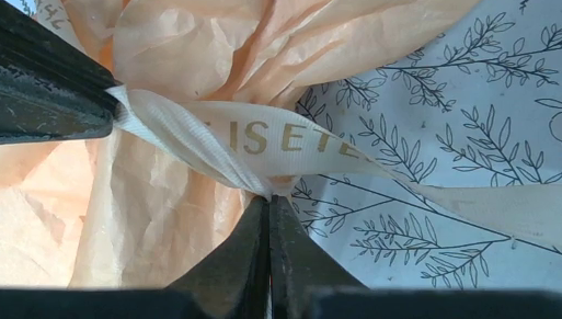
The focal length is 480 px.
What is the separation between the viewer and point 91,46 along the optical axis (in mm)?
149

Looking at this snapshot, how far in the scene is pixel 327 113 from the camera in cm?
18.2

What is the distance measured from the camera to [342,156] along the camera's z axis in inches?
6.16

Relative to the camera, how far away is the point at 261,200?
13.9 cm

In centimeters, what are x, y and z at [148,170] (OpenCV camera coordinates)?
(-4.0, 0.3, 14.4)

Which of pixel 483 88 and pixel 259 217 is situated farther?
pixel 483 88

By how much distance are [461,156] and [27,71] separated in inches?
5.20

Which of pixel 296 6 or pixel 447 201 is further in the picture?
pixel 447 201

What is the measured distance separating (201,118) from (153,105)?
0.015 metres

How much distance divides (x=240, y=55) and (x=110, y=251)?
72 mm

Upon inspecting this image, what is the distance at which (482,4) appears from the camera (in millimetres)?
154

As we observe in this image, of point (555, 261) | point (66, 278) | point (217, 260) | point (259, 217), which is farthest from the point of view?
point (66, 278)

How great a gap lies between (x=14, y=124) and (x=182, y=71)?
0.155 feet

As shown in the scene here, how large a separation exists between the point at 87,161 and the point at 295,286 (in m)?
0.116

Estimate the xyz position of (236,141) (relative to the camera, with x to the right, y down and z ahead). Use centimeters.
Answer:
(-1.3, -0.5, 14.1)

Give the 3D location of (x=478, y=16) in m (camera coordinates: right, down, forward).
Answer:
(0.065, -0.047, 0.155)

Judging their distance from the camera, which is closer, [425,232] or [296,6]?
[296,6]

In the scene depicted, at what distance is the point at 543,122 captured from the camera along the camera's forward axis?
14.9 cm

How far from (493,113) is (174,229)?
4.34 inches

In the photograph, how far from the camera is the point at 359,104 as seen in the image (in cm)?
17.6

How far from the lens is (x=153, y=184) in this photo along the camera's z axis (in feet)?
0.477

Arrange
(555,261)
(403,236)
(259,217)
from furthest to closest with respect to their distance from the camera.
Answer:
(403,236) > (555,261) > (259,217)

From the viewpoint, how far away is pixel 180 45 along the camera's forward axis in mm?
137
